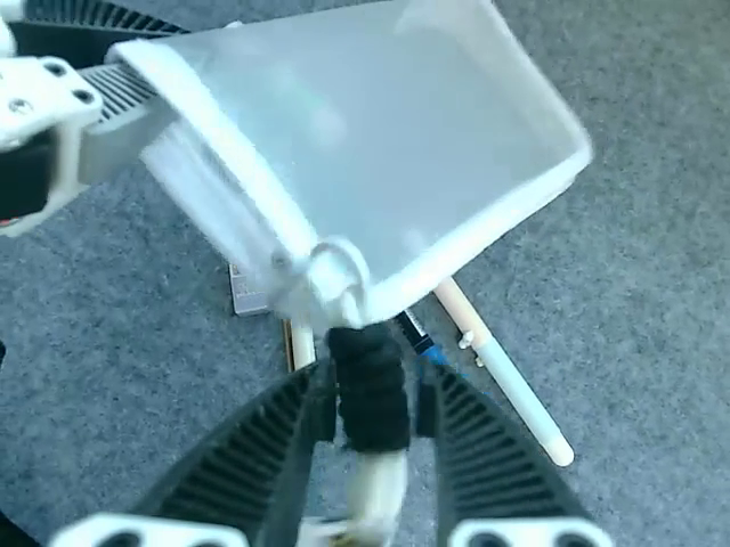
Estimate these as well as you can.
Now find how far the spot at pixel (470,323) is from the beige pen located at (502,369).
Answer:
2.8 centimeters
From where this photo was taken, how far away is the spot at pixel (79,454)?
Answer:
23.4 centimeters
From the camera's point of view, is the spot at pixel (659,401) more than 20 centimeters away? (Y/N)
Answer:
Y
